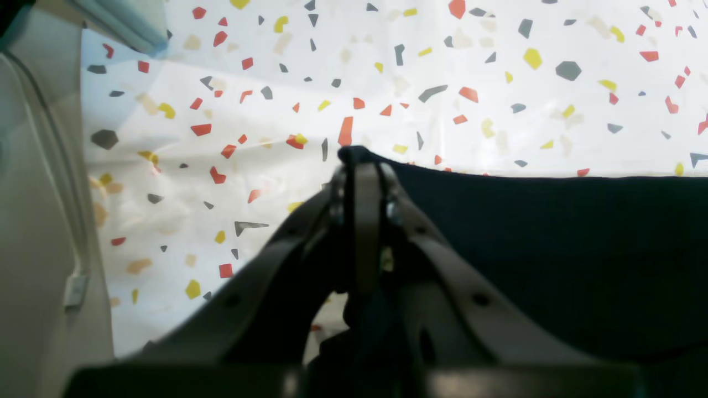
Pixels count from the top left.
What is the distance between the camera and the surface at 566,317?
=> approx. 173 mm
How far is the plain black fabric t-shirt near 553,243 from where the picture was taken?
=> approx. 174 mm
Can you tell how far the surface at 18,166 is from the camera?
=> approx. 217 mm
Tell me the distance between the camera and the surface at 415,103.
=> approx. 200 mm
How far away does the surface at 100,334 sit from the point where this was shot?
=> approx. 207 mm
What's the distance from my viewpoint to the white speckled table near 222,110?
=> approx. 209 mm
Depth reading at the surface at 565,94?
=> approx. 195 mm
